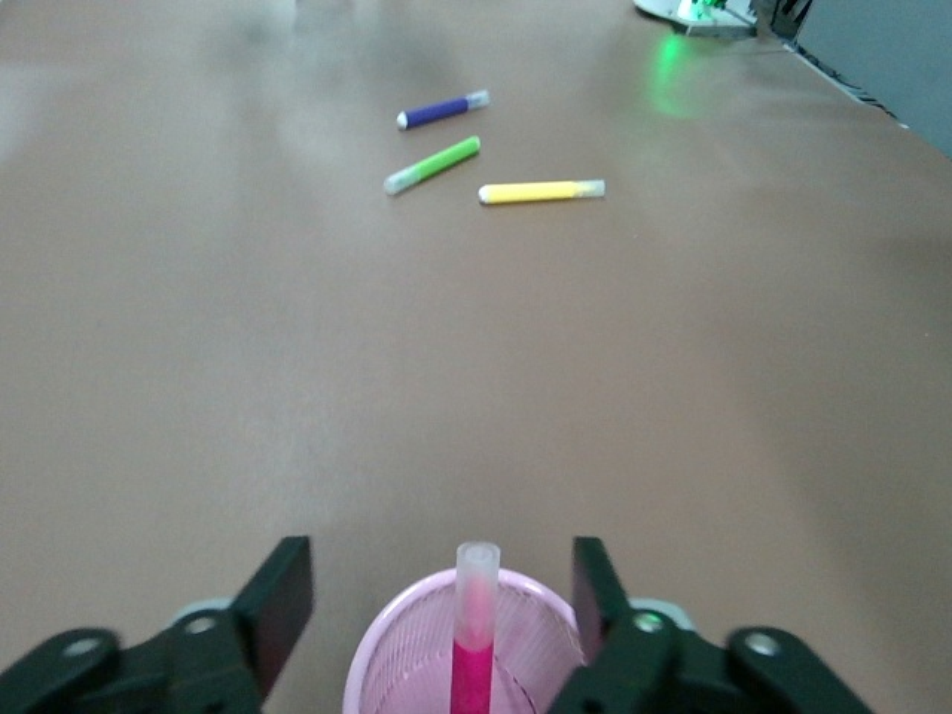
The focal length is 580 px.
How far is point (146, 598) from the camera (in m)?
0.285
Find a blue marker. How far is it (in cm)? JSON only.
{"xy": [414, 118], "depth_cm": 64.3}
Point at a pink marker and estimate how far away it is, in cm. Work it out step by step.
Position in the image: (478, 558)
Endpoints: (455, 627), (495, 629)
Size in pixels = √((495 − 455)² + (629 − 627)²) = 40 px
Actual size ≈ 1.5 cm
Distance from the camera = focal length × actual size / size in pixels = 580 × 1.5 / 40 = 21.8 cm
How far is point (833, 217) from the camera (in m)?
0.614
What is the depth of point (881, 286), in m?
0.540
